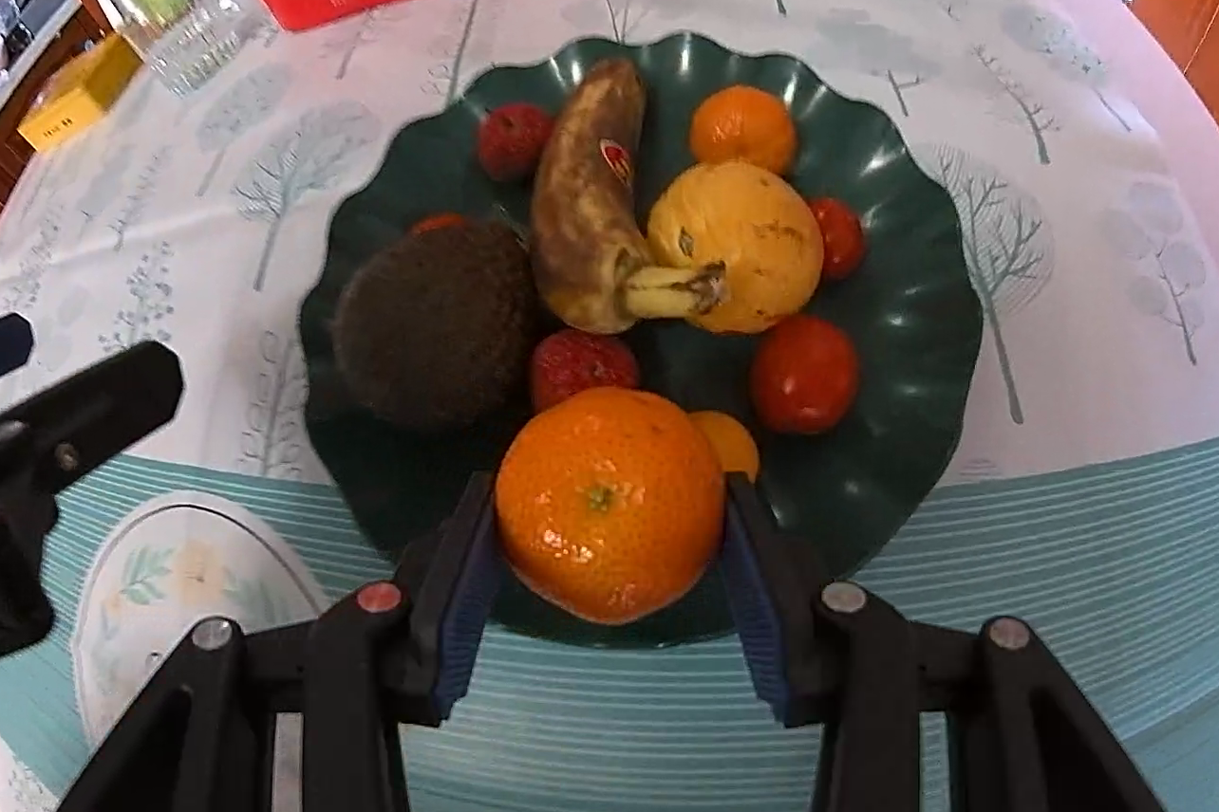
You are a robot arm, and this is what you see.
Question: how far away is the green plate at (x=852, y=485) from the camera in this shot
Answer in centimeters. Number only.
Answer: 15.4

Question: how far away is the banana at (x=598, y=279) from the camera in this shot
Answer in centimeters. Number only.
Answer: 14.9

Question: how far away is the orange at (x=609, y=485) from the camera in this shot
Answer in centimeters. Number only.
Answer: 10.0

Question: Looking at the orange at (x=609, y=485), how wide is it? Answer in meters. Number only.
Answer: 0.044

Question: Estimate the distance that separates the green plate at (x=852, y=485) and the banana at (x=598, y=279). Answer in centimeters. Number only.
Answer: 9.4

